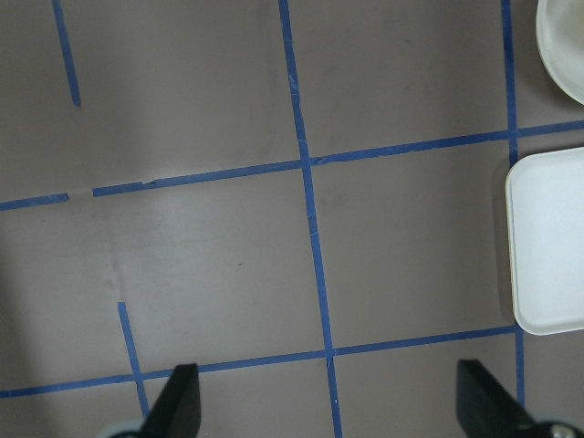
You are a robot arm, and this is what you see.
Query: the camera and the spot at (569, 195) less than 27 cm apart?
(a) No
(b) Yes
Result: (a)
Query: the camera and the spot at (190, 153) less than 20 cm apart?
(a) Yes
(b) No
Result: (b)
Query: the camera and the spot at (218, 397) less than 80 cm apart?
(a) Yes
(b) No
Result: (a)
Query: the camera and the spot at (15, 258) less than 20 cm apart?
(a) No
(b) Yes
Result: (a)
Query: the camera and the spot at (265, 255) less than 32 cm apart?
(a) Yes
(b) No
Result: (b)
Query: the camera and the spot at (302, 197) less than 30 cm apart?
(a) No
(b) Yes
Result: (a)
Query: camera to the spot at (540, 213) distance pls
(a) 14.4 cm
(b) 26.7 cm
(c) 92.1 cm
(d) 49.6 cm
Result: (d)
